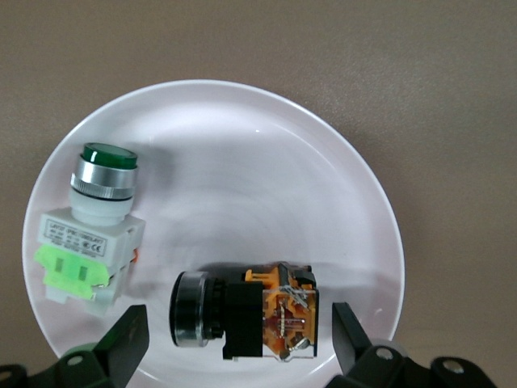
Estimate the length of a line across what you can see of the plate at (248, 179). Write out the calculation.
Physical span ≈ 17.9 cm
Edges: (23, 234), (398, 234)
Apparent span = 398 - 23 = 375 px
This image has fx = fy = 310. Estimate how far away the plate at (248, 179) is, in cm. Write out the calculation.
Distance from the camera = focal length * physical span / apparent span = 310 * 17.9 / 375 = 14.8 cm
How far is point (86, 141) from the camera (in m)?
0.144
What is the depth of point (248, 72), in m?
0.149
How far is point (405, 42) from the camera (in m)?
0.141
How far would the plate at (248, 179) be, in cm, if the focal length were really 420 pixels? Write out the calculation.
Distance from the camera = focal length * physical span / apparent span = 420 * 17.9 / 375 = 20.0 cm
